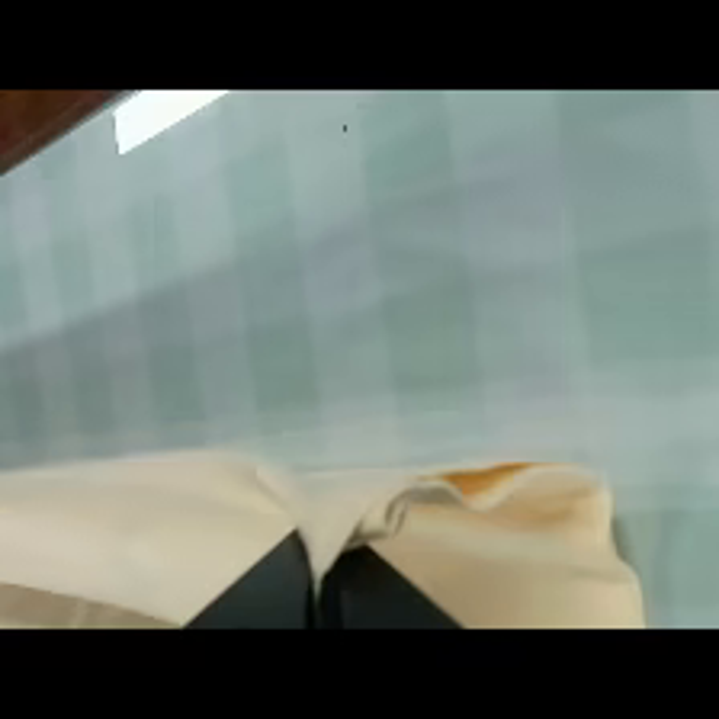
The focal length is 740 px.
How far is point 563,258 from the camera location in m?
0.242

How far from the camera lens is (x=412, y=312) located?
0.282 m

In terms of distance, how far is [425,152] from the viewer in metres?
0.272

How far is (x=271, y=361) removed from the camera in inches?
13.11

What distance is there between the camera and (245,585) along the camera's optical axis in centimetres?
15.0

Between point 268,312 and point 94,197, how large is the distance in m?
0.152

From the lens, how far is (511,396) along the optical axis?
25.8cm

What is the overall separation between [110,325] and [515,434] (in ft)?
0.809

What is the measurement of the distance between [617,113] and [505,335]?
0.251 ft

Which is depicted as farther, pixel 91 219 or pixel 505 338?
pixel 91 219

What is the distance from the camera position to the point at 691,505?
22.2 cm

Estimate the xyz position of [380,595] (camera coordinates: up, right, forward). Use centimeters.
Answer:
(-3.8, 1.3, 14.5)

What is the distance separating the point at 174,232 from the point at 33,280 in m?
0.141

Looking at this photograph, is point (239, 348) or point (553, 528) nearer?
point (553, 528)

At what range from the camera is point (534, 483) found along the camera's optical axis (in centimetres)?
25.3

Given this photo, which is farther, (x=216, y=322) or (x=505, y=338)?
(x=216, y=322)

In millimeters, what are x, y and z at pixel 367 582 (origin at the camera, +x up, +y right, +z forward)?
(-37, 11, 152)

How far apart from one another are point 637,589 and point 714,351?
78 mm

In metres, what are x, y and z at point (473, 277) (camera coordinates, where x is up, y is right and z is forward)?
(0.044, 0.058, 0.263)

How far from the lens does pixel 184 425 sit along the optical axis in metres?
0.377
